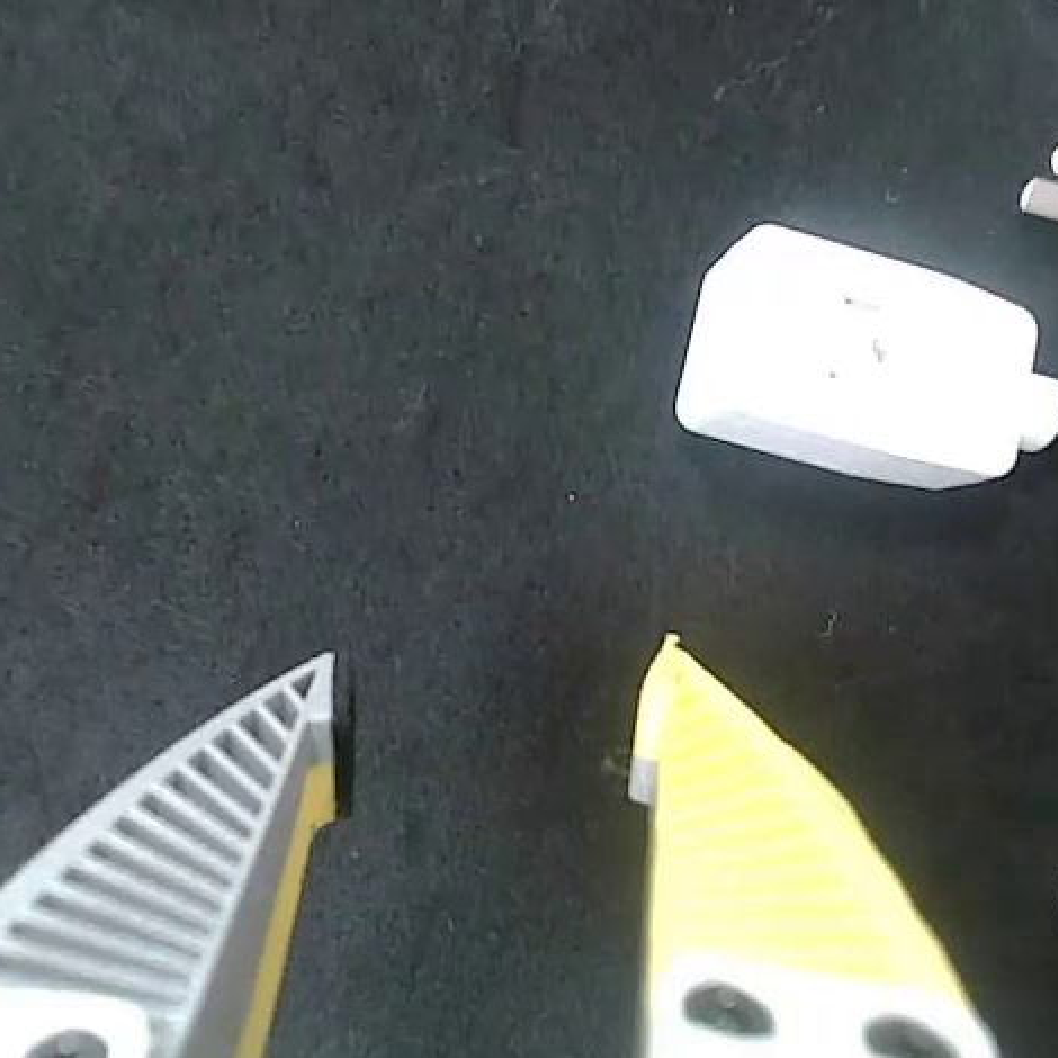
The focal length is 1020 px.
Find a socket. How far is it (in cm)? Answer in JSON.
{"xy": [861, 383], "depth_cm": 15.1}
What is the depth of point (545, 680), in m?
0.168
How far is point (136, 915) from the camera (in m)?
0.085
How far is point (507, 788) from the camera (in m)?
0.166
